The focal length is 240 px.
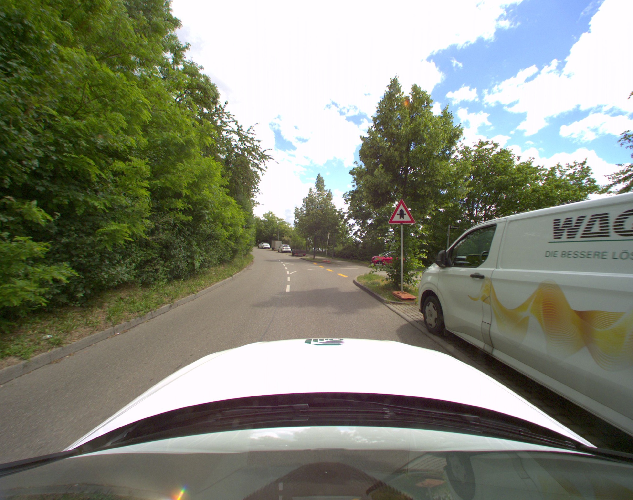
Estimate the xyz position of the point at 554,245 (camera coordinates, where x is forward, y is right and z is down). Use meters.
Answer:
(2.17, 2.14, -0.03)

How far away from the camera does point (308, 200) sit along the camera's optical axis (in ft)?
93.9

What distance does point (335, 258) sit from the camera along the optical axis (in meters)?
29.2

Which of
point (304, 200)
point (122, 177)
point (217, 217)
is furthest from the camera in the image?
point (304, 200)

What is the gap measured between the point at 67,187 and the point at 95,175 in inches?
16.6

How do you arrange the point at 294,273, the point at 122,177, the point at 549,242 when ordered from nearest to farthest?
1. the point at 549,242
2. the point at 122,177
3. the point at 294,273

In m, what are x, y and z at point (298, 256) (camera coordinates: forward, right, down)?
(34.24, -3.31, 1.09)

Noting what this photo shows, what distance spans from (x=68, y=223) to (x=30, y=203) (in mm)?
710

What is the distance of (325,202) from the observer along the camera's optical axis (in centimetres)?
2585

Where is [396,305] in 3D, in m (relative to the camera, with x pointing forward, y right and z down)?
(6.31, 2.01, 1.49)

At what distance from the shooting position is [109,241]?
164 inches

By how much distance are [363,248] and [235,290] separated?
70.3 feet

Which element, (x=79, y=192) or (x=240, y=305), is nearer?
(x=79, y=192)

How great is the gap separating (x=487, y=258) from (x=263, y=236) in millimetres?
67635

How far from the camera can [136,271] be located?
18.2 feet

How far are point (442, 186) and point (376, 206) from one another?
2240mm

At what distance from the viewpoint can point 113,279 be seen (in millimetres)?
4488

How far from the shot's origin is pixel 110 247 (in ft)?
13.9

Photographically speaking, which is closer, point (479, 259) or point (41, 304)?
point (479, 259)

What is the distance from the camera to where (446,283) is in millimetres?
3723

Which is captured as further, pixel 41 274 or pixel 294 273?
pixel 294 273

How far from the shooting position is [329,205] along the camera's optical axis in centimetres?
2699

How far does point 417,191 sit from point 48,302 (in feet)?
32.4
